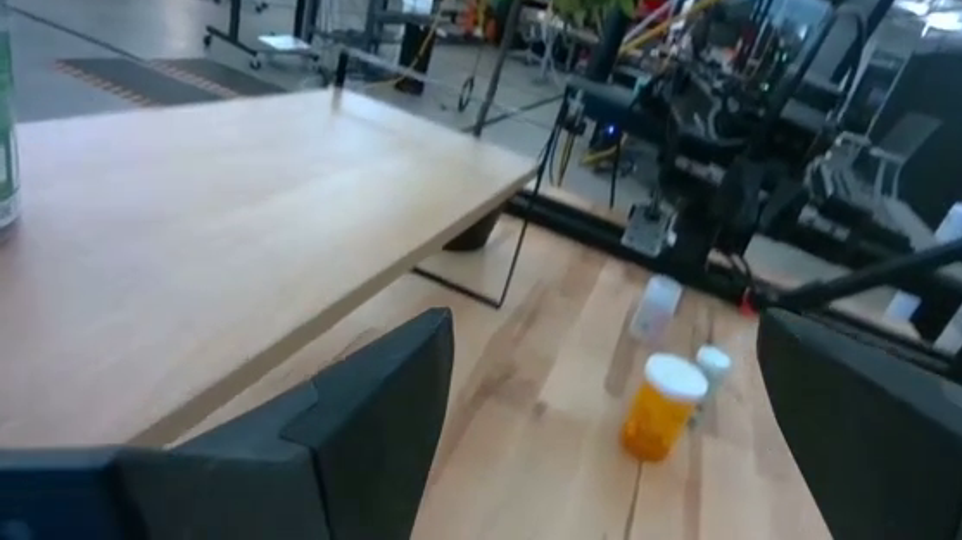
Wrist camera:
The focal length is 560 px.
<question>If the orange bottle at <674, 387> and the white bottle at <653, 314> were slid sideways until both sat on one line of sight from the camera, which would be hidden behind the other, the orange bottle at <674, 387> or the white bottle at <653, 314>?</question>
<answer>the white bottle</answer>
<question>Would a depth camera at this viewpoint give the white bottle at <653, 314> a greater depth reading than the orange bottle at <674, 387>?</question>
<answer>yes</answer>
